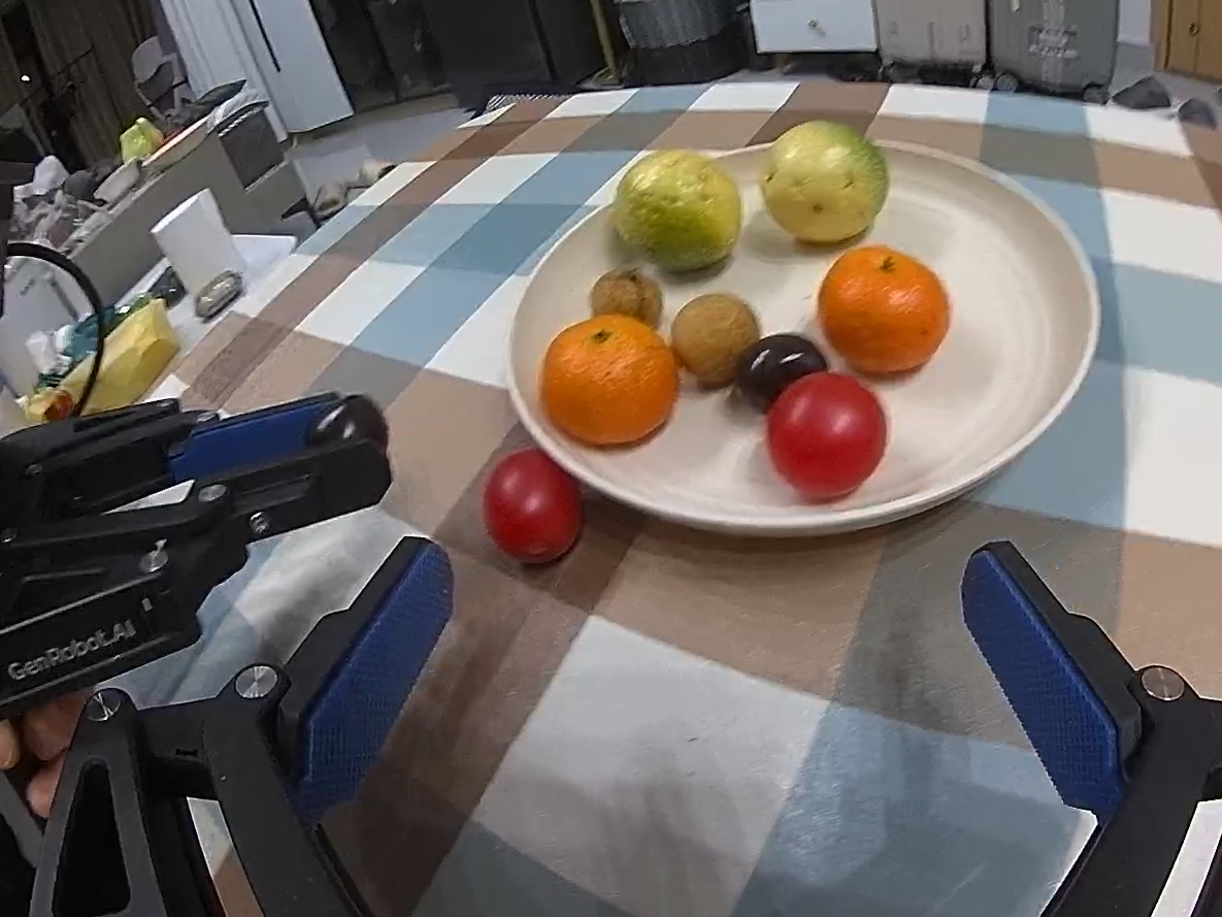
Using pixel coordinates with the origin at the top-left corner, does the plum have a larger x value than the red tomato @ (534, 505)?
No

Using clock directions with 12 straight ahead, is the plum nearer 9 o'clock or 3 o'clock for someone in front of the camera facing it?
3 o'clock

